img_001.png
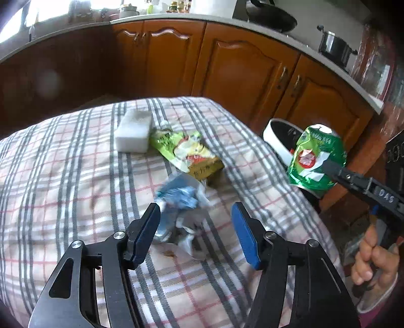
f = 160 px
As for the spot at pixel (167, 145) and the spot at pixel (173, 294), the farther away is the spot at pixel (167, 145).
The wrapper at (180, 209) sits 12.2 cm from the camera.
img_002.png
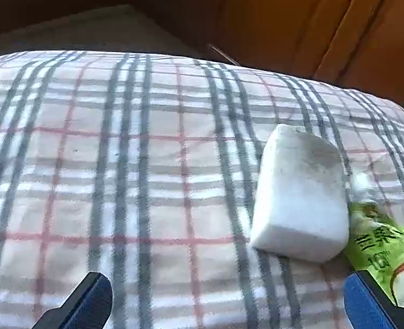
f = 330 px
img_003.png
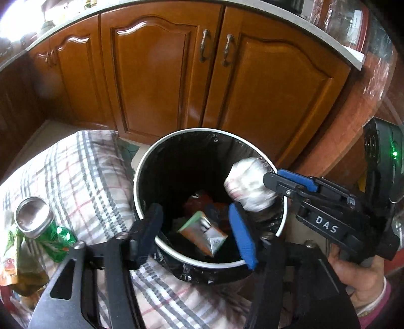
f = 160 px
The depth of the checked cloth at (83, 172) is 18.7 cm.
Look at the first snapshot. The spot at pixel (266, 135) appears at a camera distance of 30.2 cm.
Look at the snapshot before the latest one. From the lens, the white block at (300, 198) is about 17.1 cm away.
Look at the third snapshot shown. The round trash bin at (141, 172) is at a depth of 17.9 cm.
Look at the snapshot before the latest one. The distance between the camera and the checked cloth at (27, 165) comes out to 18.2 cm.
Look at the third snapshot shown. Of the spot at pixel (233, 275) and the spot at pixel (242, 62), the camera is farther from the spot at pixel (242, 62).
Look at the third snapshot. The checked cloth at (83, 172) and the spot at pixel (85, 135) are 10.2 cm apart.
